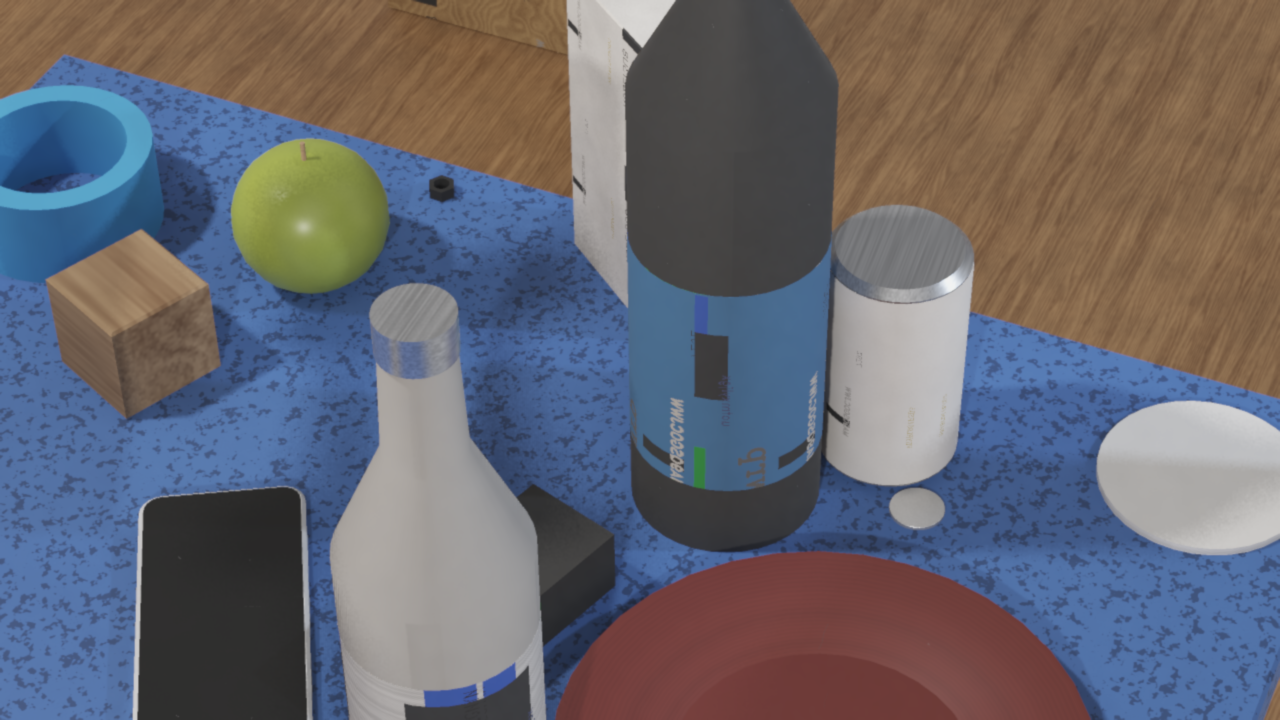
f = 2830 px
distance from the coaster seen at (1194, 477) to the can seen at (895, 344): 0.6 ft
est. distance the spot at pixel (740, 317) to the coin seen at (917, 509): 0.5 ft
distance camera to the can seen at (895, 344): 4.1 ft
